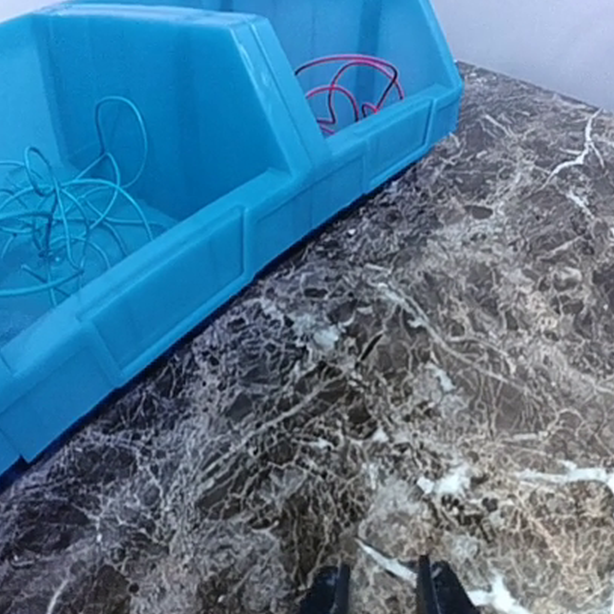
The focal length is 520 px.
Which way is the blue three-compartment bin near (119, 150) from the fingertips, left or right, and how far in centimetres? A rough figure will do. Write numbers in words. Fifteen centimetres left.
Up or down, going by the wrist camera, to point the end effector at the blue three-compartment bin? Up.
